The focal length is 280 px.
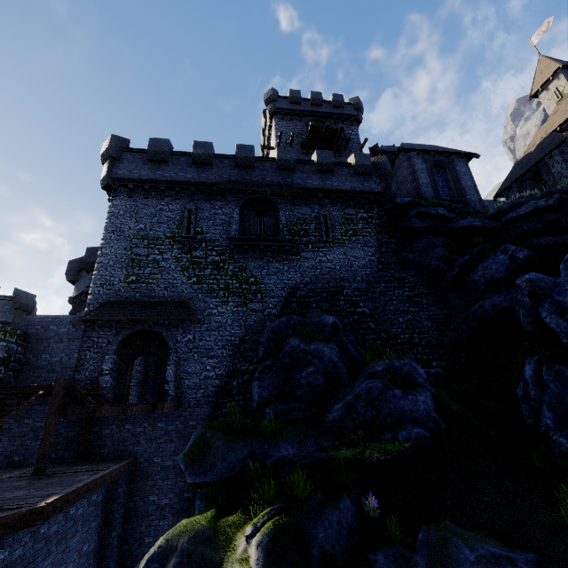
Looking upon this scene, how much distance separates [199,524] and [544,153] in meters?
33.9

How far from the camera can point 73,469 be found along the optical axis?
444 inches

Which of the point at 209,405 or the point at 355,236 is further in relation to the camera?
the point at 355,236

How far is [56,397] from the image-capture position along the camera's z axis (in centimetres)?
1108

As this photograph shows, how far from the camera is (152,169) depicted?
1952cm

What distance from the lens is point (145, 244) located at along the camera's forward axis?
17.8m

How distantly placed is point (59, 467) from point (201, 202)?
15.7 metres

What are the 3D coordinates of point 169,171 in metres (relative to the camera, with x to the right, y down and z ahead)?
(-7.89, -7.77, 19.66)

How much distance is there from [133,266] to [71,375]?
654 centimetres

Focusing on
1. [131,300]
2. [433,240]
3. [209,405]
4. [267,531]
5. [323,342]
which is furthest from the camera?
[433,240]

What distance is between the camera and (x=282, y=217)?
774 inches

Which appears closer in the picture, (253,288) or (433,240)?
(253,288)

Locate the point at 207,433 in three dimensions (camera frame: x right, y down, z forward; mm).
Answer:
(-2923, 5693, 10812)

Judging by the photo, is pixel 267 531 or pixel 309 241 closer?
pixel 267 531

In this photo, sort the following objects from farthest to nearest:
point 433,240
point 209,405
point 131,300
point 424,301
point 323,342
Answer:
1. point 433,240
2. point 424,301
3. point 131,300
4. point 209,405
5. point 323,342

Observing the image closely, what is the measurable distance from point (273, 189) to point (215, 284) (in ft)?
25.2

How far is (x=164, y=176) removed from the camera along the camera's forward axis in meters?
19.5

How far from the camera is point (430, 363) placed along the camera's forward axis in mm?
16047

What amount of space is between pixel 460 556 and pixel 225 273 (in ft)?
49.9

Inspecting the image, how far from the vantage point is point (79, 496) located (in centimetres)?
862

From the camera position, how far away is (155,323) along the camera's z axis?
1600 cm

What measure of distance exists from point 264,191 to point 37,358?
1625 centimetres

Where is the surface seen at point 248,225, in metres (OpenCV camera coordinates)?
(-2.50, -4.04, 19.73)
